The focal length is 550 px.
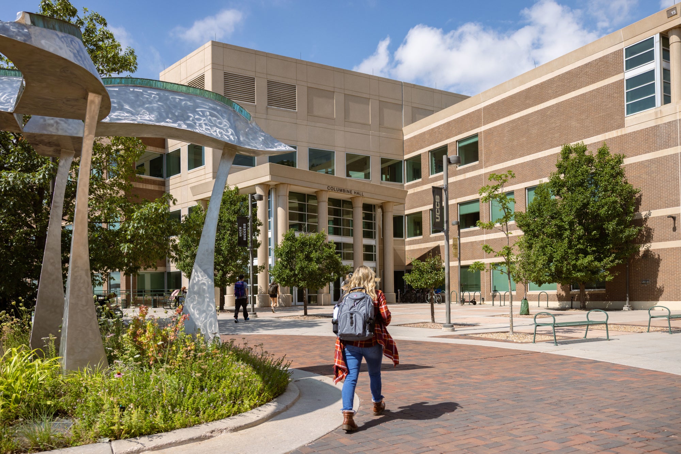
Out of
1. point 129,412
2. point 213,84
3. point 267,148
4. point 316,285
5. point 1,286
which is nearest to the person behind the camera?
point 129,412

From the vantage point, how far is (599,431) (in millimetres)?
5520

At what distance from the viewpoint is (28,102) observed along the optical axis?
6.85 m

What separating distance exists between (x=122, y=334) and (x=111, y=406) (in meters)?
2.62

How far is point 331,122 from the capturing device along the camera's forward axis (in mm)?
41875

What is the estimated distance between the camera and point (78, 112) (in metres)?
7.29

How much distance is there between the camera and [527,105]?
35.2 meters

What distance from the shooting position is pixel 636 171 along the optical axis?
2864 cm

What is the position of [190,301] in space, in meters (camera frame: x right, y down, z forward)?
(-2.21, 1.11, 8.14)

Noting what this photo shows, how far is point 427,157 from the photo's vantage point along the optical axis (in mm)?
43188

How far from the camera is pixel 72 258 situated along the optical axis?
6.35 m

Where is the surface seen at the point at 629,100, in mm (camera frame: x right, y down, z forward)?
(15276, -6670, 29109)

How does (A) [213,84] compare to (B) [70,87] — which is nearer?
(B) [70,87]

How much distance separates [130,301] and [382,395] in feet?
113

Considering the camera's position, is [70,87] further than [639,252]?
No

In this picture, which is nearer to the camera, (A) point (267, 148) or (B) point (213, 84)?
(A) point (267, 148)

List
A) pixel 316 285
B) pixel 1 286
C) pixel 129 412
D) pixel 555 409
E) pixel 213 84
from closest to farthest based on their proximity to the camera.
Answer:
1. pixel 129 412
2. pixel 555 409
3. pixel 1 286
4. pixel 316 285
5. pixel 213 84

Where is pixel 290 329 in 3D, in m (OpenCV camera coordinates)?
(-1.69, 3.44, 18.50)

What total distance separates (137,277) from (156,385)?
40.6m

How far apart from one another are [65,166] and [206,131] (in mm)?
2350

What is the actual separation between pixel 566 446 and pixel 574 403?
188 cm

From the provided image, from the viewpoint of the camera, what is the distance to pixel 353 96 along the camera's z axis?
43.0 m

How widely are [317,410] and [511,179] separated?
32.3m
